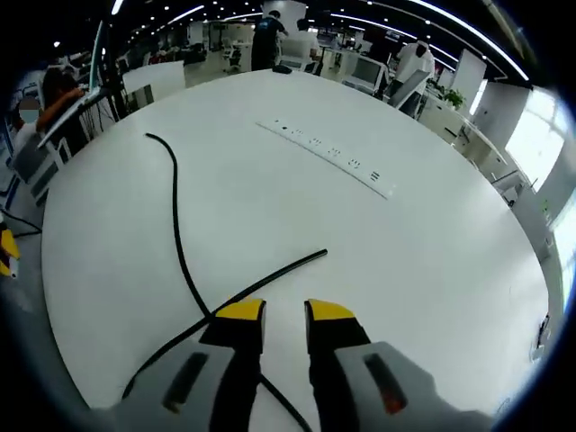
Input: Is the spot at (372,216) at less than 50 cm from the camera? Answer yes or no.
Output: Yes.
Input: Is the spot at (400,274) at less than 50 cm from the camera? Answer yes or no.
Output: Yes.
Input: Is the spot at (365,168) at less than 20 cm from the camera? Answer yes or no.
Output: No.
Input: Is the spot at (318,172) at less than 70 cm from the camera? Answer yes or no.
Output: Yes.
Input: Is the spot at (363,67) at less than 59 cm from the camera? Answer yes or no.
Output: No.
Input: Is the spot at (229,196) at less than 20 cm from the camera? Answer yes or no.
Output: No.
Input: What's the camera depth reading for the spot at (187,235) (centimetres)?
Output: Around 20.4 cm.
